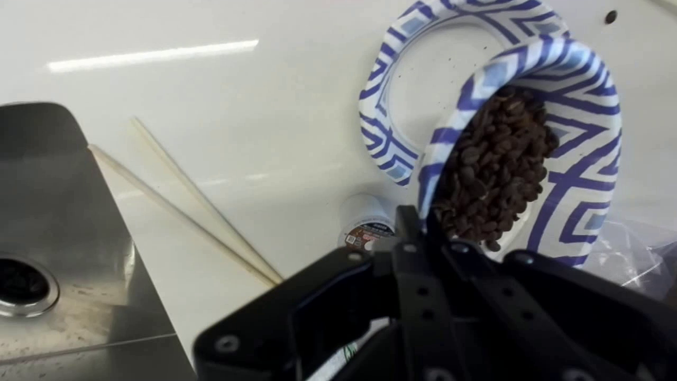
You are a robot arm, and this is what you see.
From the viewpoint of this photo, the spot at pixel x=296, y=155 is 30 centimetres away.
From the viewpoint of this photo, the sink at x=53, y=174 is 47 centimetres away.
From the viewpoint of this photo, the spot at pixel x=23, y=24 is 24 centimetres away.
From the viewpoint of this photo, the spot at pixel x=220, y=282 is 36 centimetres away.
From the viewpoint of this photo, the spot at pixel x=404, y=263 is 12 centimetres away.
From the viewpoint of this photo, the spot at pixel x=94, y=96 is 26 centimetres away.
